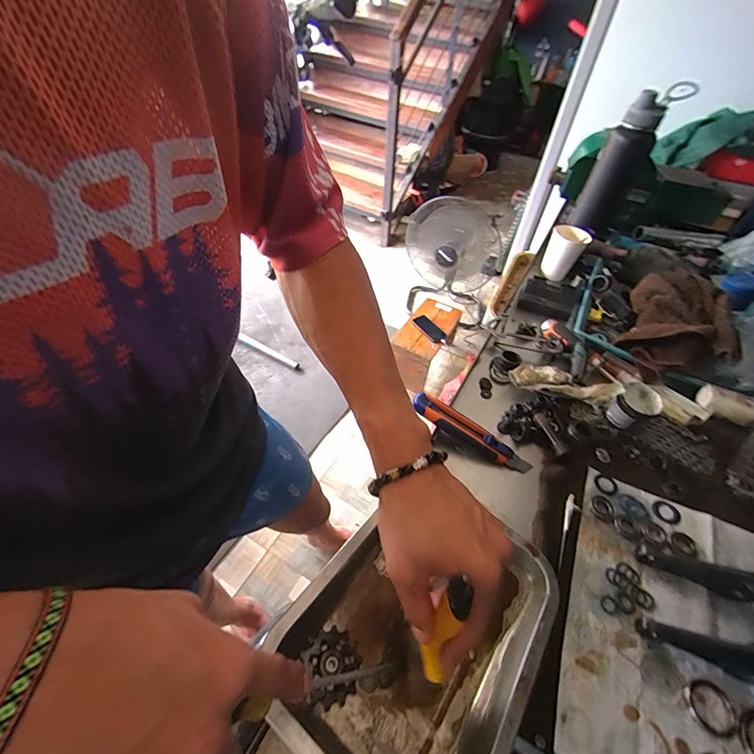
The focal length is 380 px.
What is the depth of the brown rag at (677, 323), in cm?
60.6
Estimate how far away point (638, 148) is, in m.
0.787
